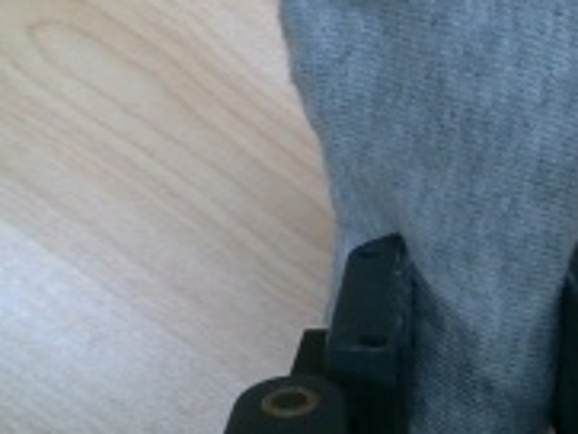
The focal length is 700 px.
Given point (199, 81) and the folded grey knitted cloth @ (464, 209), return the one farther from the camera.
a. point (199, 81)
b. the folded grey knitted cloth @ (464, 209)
a
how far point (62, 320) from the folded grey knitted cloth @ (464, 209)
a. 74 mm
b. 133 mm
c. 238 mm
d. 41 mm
b
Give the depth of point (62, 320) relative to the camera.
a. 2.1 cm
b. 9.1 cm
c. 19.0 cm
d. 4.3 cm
c
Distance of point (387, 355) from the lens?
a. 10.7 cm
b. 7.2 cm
b
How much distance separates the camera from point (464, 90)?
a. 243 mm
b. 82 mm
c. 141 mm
b
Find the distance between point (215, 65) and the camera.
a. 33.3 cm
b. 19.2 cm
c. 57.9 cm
b
